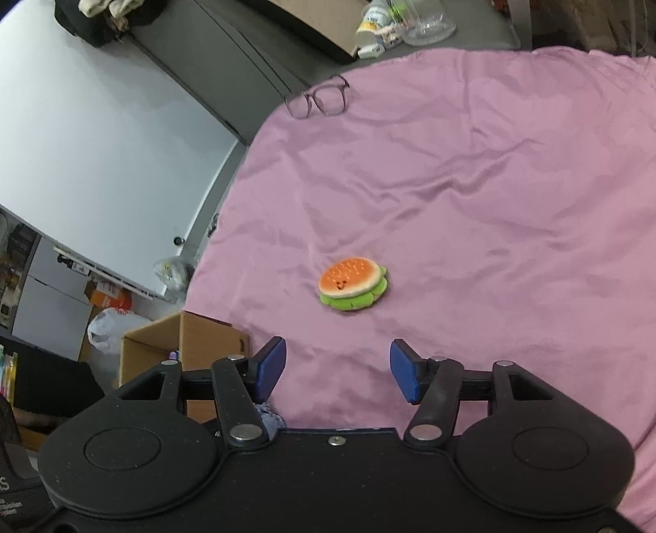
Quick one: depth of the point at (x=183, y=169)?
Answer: About 128.4 cm
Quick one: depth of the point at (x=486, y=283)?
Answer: About 22.4 cm
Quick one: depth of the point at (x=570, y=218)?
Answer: About 20.0 cm
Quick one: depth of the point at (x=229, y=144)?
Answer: About 148.8 cm
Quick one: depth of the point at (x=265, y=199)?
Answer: About 42.3 cm
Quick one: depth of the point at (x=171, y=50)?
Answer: About 95.8 cm
